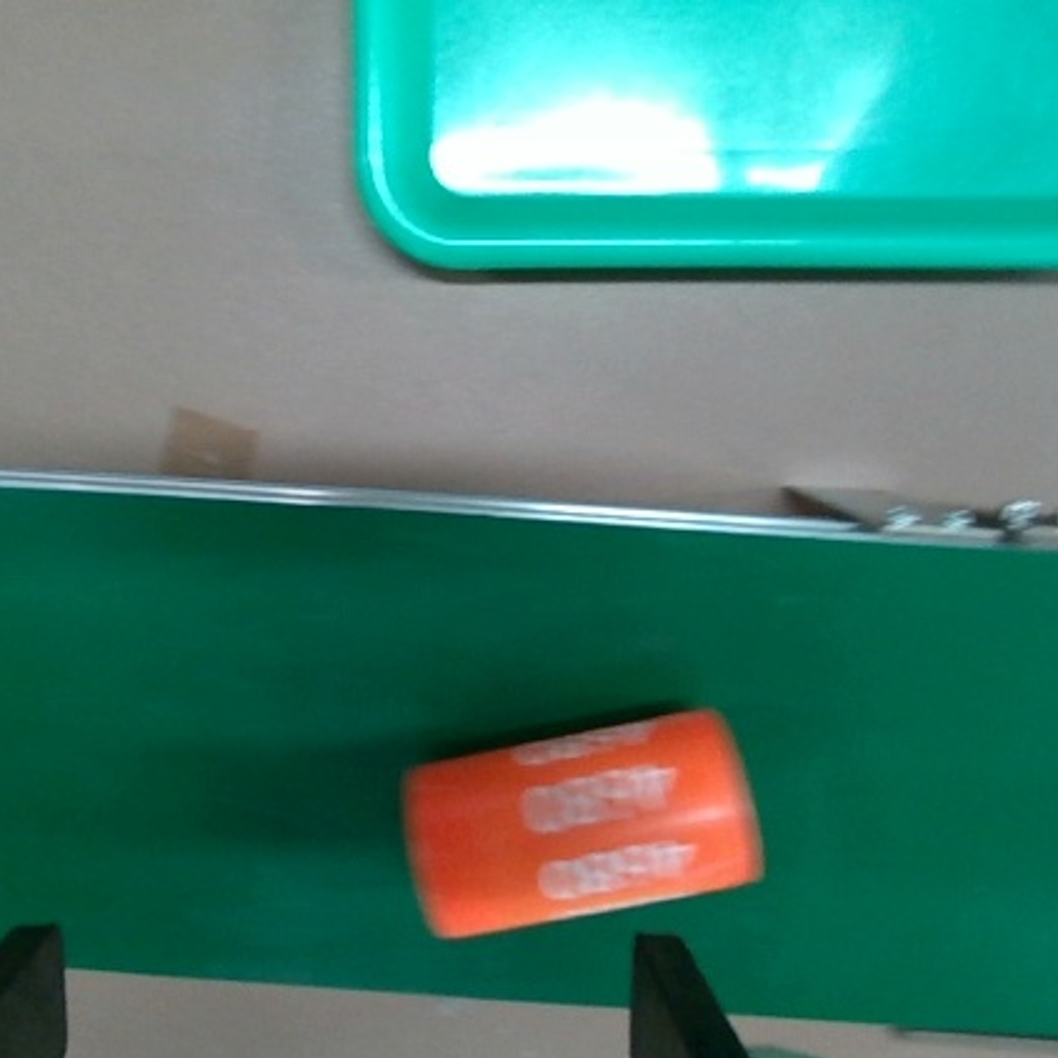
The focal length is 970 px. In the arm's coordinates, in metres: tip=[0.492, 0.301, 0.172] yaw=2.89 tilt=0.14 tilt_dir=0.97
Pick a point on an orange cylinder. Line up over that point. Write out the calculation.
Orange cylinder: at (586, 824)
Where the gripper would land: (396, 723)
Gap right in the picture ≈ 0.049 m
Gap up in the picture ≈ -0.013 m
Picture right, in the arm's axes = (cos(yaw), sin(yaw)) = (cos(2.89), sin(2.89)) = (-0.969, 0.249)
Picture up, in the arm's axes = (-sin(yaw), cos(yaw)) = (-0.249, -0.969)
Move = gap right * picture right + gap up * picture up = 0.049 * (-0.969, 0.249) + (-0.013) * (-0.249, -0.969) = (-0.044, 0.025) m
New position = tip + move = (0.492, 0.301) + (-0.044, 0.025) = (0.448, 0.326) m
Distance to move = sqrt((-0.044)^2 + 0.025^2) = 0.051 m
Lined up before the move (within 0.02 m)? 0.051 >= 0.02, so no
